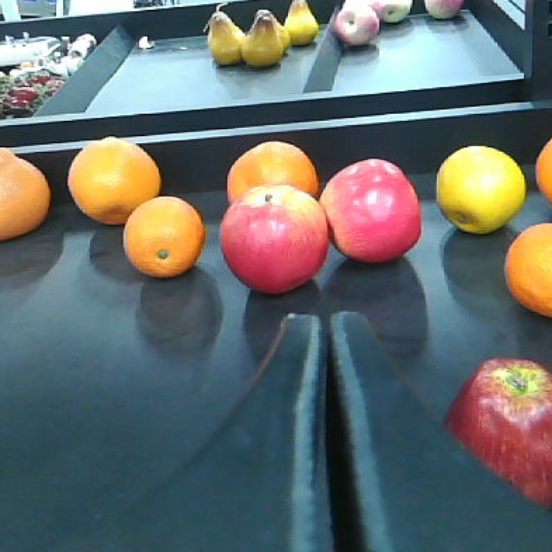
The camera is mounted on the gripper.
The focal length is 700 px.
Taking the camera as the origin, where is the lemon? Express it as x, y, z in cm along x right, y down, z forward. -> (14.4, -0.9, 63.1)
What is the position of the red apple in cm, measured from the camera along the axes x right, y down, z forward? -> (4.2, 0.9, 59.3)
